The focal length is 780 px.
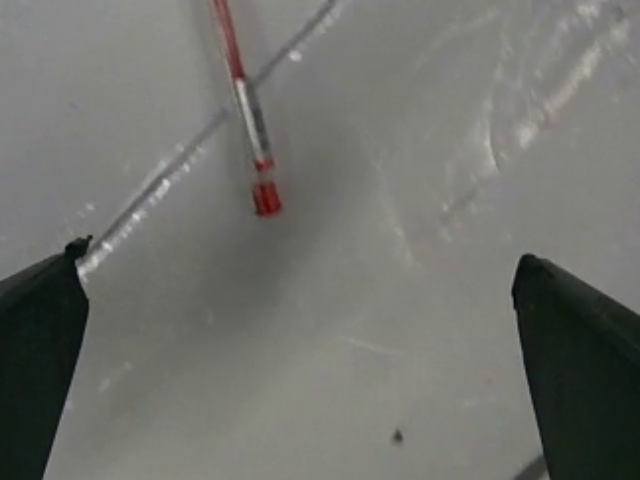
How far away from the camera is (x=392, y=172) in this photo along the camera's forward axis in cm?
21.7

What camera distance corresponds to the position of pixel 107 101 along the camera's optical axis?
0.663 feet

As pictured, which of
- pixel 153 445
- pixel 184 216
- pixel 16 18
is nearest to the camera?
pixel 16 18

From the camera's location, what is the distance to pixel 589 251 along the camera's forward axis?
0.763 ft

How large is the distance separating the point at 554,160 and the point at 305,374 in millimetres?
96

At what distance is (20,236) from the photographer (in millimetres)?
212

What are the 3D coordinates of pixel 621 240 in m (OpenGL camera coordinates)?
(0.091, 0.000, -0.233)

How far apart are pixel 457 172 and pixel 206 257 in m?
0.07

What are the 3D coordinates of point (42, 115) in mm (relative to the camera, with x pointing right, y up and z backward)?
(-73, 33, -201)

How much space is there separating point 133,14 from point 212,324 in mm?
89

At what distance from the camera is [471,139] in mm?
216

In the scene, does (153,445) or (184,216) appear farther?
(153,445)

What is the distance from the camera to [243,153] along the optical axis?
210 mm

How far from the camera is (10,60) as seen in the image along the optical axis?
19.6cm

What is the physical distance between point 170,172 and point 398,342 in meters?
0.08

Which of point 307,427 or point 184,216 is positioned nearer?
point 184,216

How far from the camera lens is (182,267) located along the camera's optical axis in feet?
0.72

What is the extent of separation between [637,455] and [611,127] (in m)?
0.15

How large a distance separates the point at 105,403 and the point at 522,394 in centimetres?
12.7

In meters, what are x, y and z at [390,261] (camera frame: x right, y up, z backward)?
(0.020, -0.006, -0.226)

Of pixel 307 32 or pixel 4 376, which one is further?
pixel 307 32

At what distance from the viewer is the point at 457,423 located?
0.811ft

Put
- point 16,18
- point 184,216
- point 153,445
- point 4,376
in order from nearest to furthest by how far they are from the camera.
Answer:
point 4,376
point 16,18
point 184,216
point 153,445
